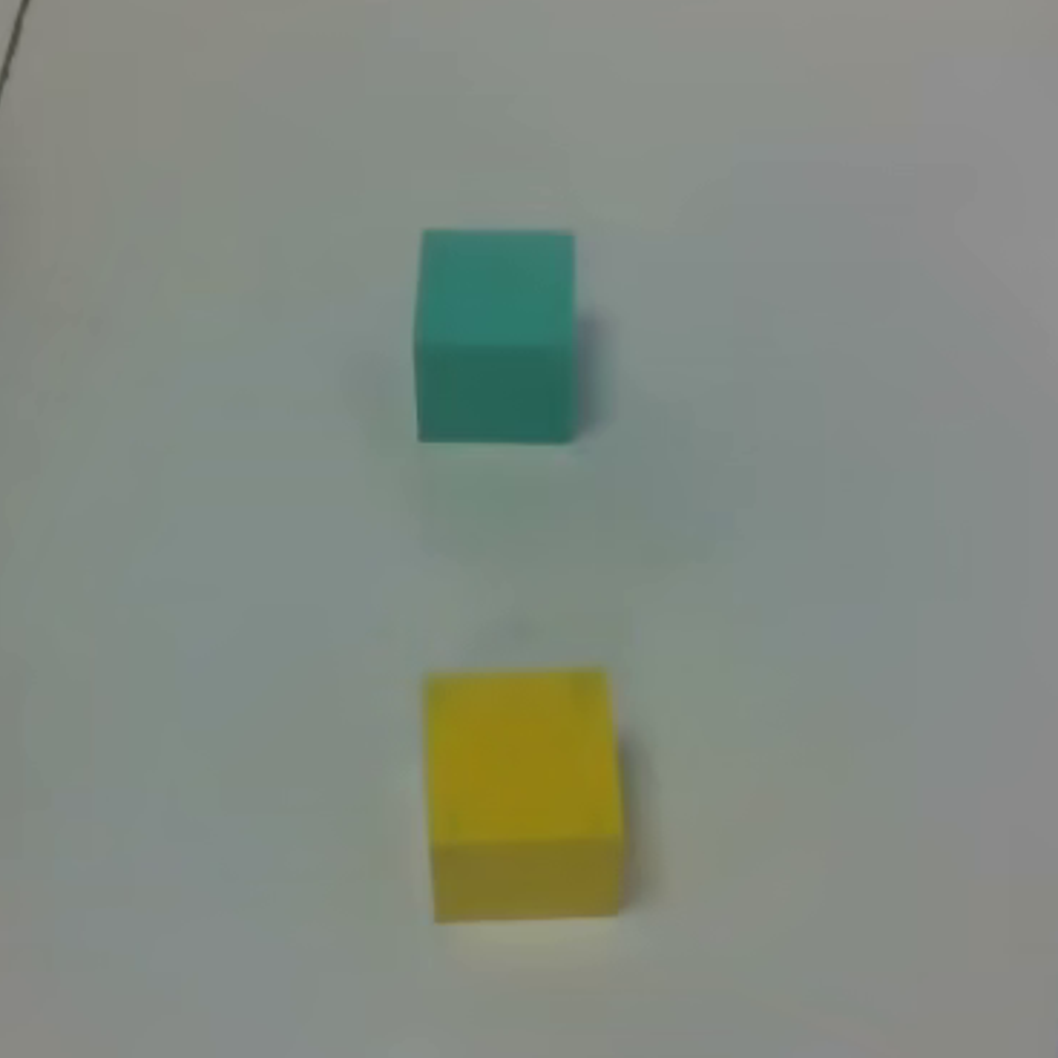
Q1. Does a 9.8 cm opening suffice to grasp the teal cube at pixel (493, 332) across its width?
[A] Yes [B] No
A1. [A] Yes

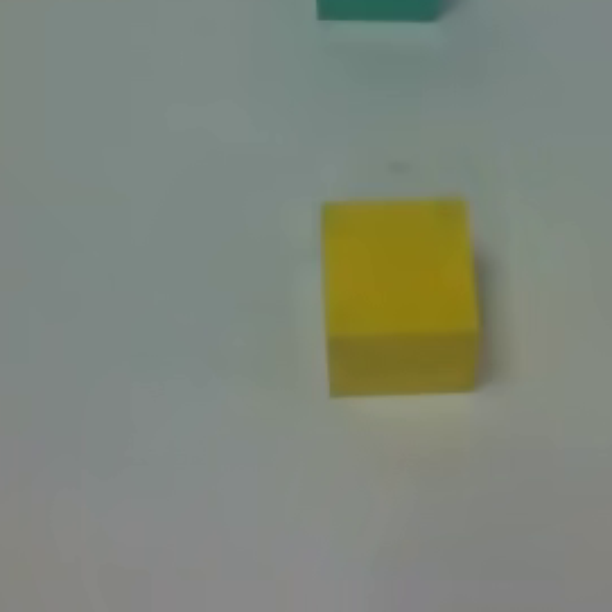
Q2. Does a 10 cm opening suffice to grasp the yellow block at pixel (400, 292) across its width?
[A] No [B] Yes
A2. [B] Yes

